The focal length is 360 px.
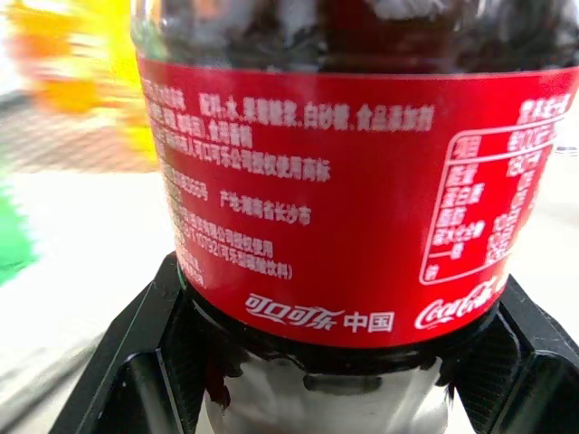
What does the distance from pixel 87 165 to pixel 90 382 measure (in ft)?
0.738

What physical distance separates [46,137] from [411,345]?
12.05 inches

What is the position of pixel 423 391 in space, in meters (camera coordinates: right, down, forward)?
(0.023, 0.030, 0.061)

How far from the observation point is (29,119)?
0.942 feet

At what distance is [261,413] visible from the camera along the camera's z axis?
0.064 m

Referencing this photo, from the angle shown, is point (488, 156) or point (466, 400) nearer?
point (488, 156)

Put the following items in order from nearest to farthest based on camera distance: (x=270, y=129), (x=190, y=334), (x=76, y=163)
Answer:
(x=270, y=129), (x=190, y=334), (x=76, y=163)

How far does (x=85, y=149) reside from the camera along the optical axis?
10.12 inches

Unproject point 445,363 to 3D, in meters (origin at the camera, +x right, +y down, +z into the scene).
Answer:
(0.026, 0.024, 0.059)

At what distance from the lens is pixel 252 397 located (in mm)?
63

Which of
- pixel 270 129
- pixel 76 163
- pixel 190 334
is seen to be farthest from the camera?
pixel 76 163

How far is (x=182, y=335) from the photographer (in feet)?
0.208

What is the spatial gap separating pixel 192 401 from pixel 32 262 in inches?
6.14

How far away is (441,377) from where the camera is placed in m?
0.061

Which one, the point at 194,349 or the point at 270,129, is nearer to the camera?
the point at 270,129

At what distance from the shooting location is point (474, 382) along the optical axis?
0.225ft

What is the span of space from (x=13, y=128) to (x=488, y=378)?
347mm

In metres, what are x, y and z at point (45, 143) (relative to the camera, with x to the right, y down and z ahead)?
(-0.182, -0.057, 0.264)

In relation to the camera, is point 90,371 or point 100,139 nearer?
point 90,371

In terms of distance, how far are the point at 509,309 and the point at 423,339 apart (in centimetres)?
2.1

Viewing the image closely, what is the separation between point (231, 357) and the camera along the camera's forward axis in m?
0.061

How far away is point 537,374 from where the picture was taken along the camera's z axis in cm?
5.7
